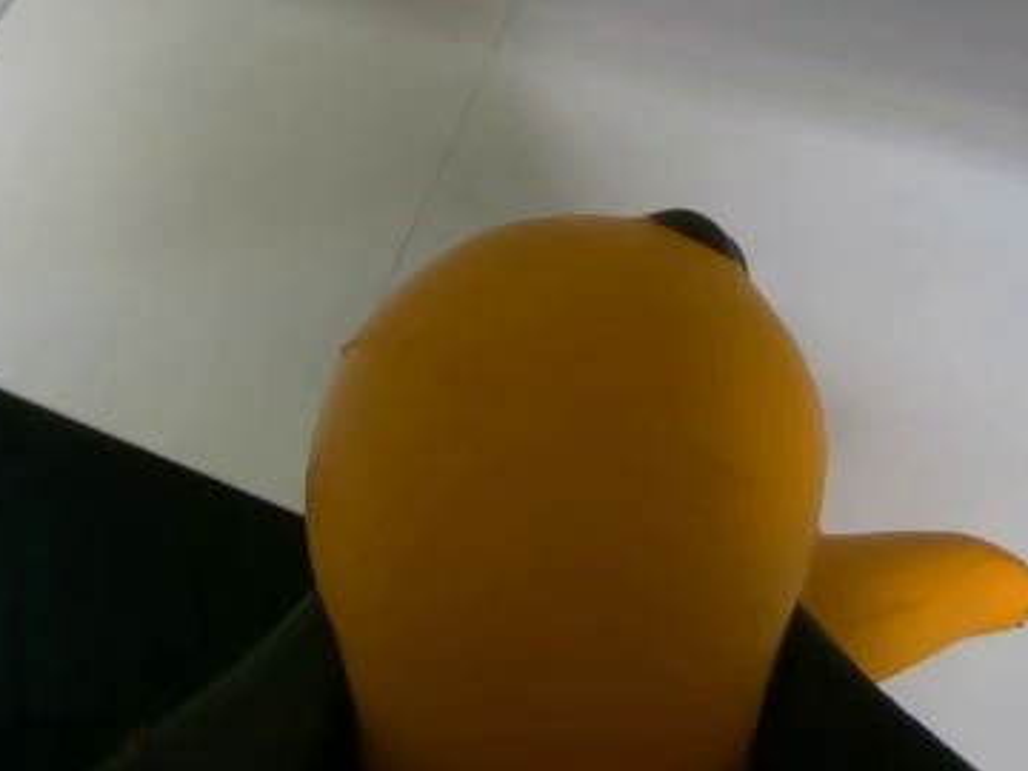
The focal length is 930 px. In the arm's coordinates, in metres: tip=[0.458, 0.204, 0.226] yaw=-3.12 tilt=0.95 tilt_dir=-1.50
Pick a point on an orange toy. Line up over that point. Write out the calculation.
Orange toy: pixel (572, 518)
Going straight down, the gripper lands at: (510, 627)
Gap right in the image: about 0.008 m
Gap up in the image: about 0.005 m
Image right, in the arm's axes = (cos(yaw), sin(yaw)) = (cos(-3.12), sin(-3.12)) = (-1.000, -0.022)
Image up, in the arm's axes = (-sin(yaw), cos(yaw)) = (0.022, -1.000)
Move = gap right * image right + gap up * image up = 0.008 * (-1.000, -0.022) + 0.005 * (0.022, -1.000) = (-0.008, -0.005) m
Goal = tip + move = (0.458, 0.204) + (-0.008, -0.005) = (0.450, 0.199) m
Length of the move = sqrt((-0.008)^2 + (-0.005)^2) = 0.009 m
Lined up before the move (within 0.02 m)? 0.009 < 0.02, so yes
